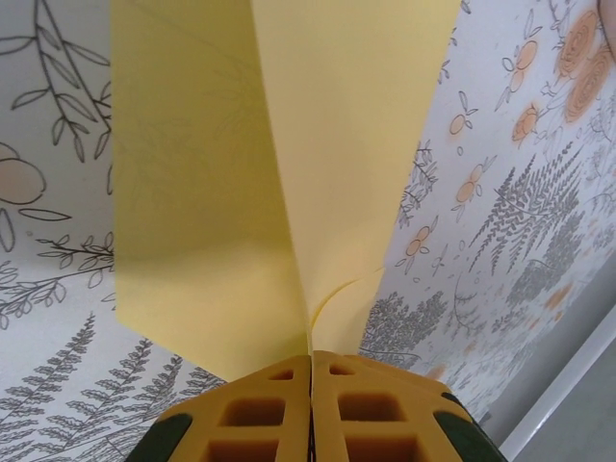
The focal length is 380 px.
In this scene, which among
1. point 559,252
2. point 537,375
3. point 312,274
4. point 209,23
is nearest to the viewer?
point 209,23

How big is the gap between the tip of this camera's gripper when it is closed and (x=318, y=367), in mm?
14

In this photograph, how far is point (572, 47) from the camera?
17.0 cm

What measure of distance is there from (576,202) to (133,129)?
1.107ft

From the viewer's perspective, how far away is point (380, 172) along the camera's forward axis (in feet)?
0.424

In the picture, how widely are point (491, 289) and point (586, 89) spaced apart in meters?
0.145

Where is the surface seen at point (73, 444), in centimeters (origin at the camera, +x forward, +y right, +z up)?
(11.5, -7.1, -6.6)

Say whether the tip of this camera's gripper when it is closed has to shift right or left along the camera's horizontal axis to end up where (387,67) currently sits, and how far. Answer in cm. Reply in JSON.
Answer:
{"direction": "right", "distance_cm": 2.3}

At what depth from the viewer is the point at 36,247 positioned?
8.0 cm

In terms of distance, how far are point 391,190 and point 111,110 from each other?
3.75 inches

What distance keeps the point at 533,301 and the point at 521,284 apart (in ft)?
0.288

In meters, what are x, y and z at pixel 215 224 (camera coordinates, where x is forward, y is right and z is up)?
(0.102, -0.024, 0.002)

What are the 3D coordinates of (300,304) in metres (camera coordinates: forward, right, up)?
(0.129, -0.001, -0.025)

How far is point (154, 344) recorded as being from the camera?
114mm

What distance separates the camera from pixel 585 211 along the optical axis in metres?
0.332

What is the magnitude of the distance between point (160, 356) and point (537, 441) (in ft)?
2.582

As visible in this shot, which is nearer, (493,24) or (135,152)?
(135,152)

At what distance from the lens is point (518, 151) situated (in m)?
0.191

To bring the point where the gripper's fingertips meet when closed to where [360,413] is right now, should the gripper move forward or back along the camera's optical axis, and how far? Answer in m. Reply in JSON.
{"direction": "back", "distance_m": 0.021}

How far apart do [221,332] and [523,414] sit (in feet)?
2.488

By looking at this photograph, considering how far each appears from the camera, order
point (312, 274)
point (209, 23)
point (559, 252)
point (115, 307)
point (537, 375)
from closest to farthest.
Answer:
point (209, 23) → point (115, 307) → point (312, 274) → point (559, 252) → point (537, 375)

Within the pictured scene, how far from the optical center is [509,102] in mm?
163

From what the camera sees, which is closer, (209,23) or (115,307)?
(209,23)

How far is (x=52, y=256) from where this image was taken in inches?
3.26

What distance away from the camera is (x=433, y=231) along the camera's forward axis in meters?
0.182

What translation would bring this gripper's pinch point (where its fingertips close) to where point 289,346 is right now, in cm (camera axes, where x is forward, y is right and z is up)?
(4.2, -0.7, -0.7)

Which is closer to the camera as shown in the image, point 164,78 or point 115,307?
point 164,78
